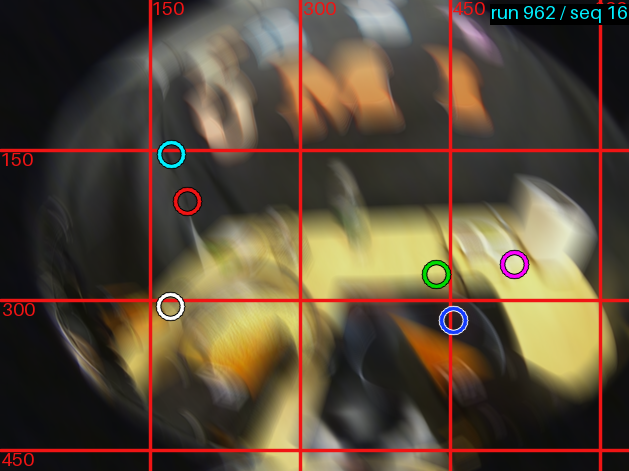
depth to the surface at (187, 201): 81.3 centimeters
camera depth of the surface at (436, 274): 37.2 centimeters
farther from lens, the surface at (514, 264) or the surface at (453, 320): the surface at (514, 264)
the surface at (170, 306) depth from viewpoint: 49.7 centimeters
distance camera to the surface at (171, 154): 70.3 centimeters
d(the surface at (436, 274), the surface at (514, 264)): 20.4 centimeters
